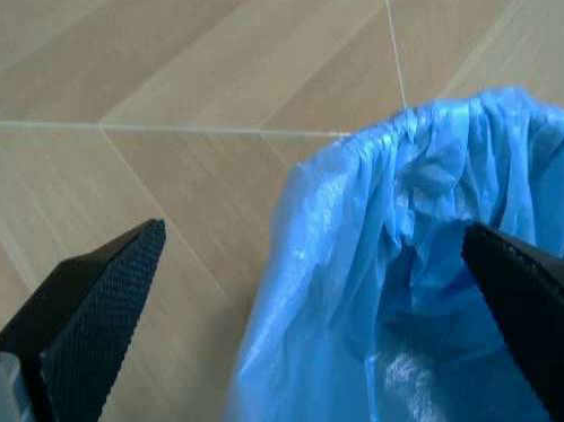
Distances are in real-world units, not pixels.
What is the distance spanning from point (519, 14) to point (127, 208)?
2.079 feet

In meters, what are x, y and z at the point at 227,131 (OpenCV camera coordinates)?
(-0.068, -0.075, 0.461)

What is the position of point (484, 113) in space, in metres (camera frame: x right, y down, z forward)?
(0.099, -0.036, 0.178)

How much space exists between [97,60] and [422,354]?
1.564ft

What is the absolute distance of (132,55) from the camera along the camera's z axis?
49.5cm

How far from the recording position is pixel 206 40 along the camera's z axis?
516 mm

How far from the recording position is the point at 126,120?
1.494ft

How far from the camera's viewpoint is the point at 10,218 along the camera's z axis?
0.394m

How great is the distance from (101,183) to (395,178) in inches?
13.89

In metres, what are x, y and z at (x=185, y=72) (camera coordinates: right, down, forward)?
(-0.128, -0.139, 0.491)

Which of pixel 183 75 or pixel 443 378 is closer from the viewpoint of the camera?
pixel 443 378

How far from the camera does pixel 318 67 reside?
513mm

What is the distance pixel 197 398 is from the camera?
340mm

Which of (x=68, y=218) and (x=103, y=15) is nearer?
(x=68, y=218)

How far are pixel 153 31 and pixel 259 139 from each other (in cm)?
20.3

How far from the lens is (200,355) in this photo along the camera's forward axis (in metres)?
0.356

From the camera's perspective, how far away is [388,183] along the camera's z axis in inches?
7.42

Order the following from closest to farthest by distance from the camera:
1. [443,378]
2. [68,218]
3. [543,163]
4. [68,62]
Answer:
1. [543,163]
2. [443,378]
3. [68,218]
4. [68,62]

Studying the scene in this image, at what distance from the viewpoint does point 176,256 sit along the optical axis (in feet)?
1.291

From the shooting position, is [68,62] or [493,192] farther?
[68,62]

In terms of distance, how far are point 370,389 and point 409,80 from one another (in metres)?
0.339

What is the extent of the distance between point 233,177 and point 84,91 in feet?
0.701

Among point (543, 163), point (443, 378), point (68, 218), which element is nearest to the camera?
point (543, 163)
